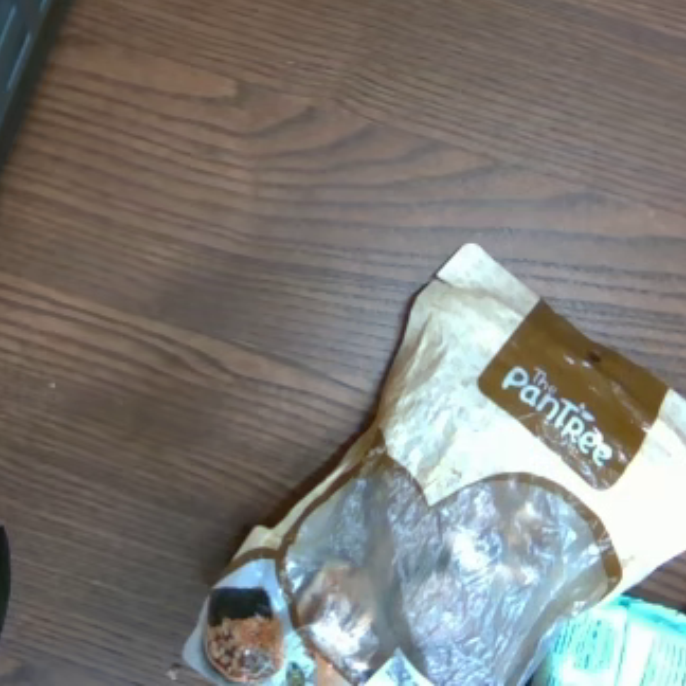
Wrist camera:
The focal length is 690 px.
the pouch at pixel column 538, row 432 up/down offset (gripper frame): 10cm down
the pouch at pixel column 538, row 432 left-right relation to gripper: right
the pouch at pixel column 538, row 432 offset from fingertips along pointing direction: 16cm
